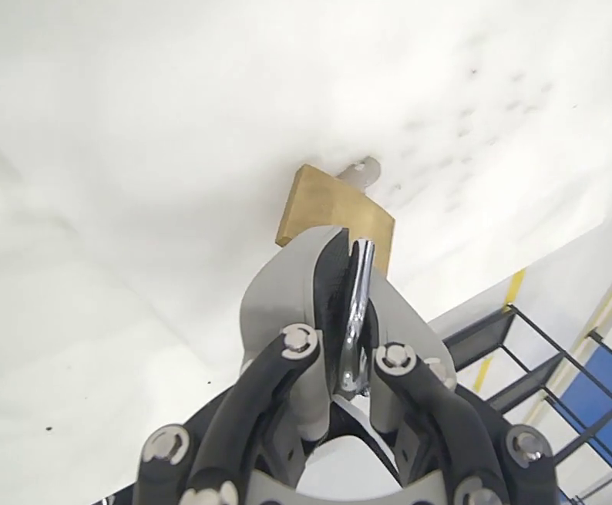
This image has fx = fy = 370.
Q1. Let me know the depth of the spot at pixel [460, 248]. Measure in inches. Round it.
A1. Somewhere near 9 in.

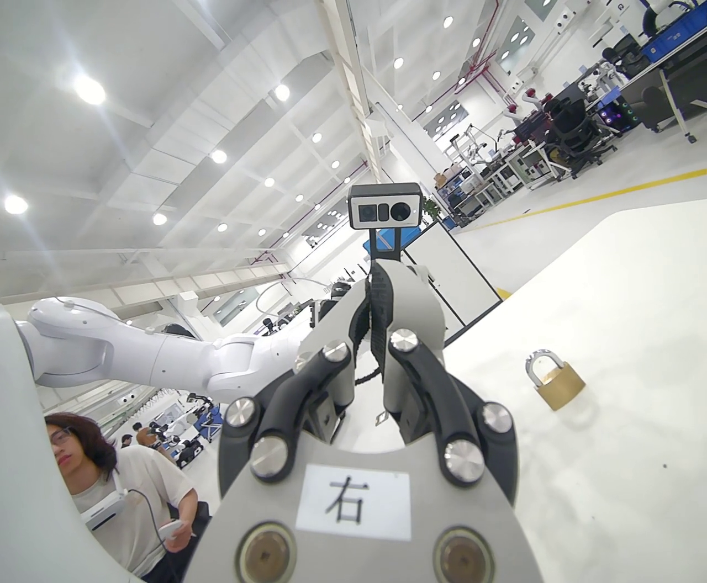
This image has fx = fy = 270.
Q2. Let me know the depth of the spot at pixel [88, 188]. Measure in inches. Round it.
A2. Somewhere near 110 in.

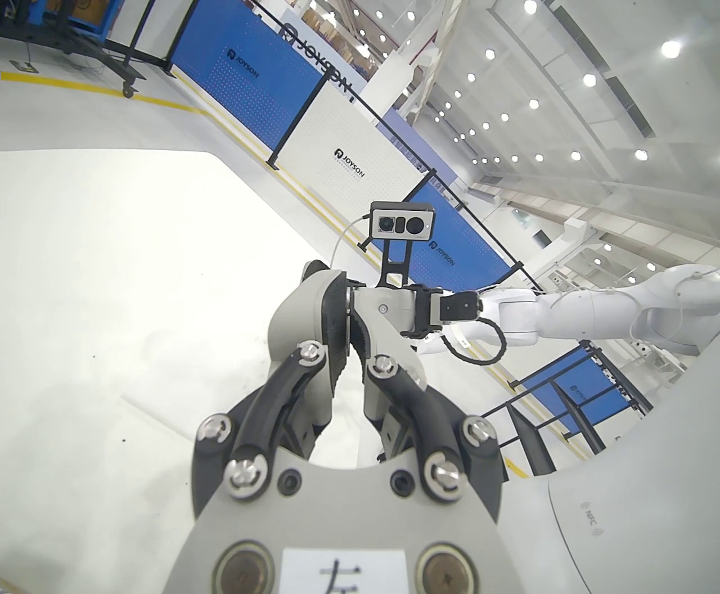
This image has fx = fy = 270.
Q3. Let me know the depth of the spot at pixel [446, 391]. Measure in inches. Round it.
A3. Somewhere near 97 in.

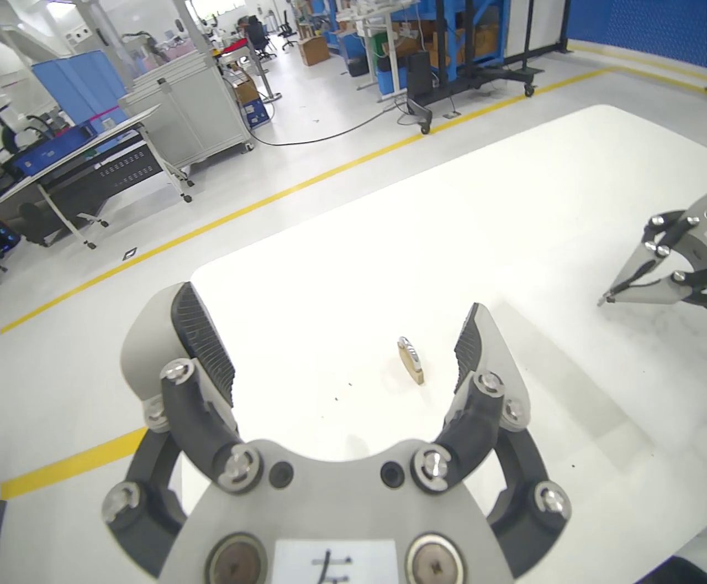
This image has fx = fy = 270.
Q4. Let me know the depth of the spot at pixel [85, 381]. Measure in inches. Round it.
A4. Somewhere near 60 in.

